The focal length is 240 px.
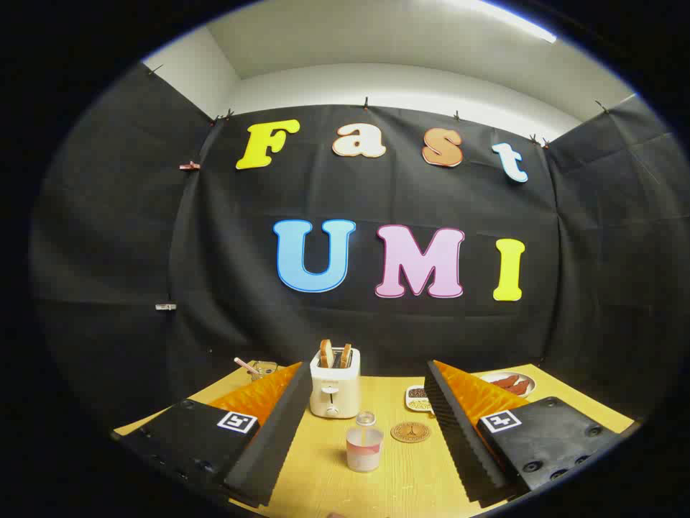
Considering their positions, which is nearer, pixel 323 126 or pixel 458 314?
pixel 458 314

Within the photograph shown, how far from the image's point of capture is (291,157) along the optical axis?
0.927 m

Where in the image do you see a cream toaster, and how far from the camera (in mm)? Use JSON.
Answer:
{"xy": [336, 390], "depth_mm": 439}

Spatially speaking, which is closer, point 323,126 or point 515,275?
point 515,275

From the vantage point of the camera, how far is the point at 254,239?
885mm

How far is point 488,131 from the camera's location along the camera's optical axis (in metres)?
0.929

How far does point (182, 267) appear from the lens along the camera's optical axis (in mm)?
879

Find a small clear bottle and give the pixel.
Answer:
(365, 447)

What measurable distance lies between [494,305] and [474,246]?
298 millimetres

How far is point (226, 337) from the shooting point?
839 mm

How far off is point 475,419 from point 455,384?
35 mm

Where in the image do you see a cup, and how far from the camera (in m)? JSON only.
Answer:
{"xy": [259, 370], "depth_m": 0.597}

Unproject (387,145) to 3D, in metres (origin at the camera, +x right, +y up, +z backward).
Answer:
(0.173, 0.577, -0.919)

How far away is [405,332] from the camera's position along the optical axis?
0.813 m

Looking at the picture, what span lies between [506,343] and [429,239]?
63.7 centimetres

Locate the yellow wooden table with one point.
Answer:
[396,482]

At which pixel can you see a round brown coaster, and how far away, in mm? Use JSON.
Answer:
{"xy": [410, 431], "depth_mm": 380}

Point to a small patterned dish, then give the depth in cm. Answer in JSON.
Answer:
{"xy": [416, 398], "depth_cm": 53.5}

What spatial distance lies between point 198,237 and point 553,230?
1704 millimetres

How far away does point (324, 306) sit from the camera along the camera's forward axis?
841 mm

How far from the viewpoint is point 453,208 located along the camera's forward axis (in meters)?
0.874

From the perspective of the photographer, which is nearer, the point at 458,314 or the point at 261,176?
the point at 458,314

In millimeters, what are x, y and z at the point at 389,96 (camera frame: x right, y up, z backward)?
(206, 1056, -1000)
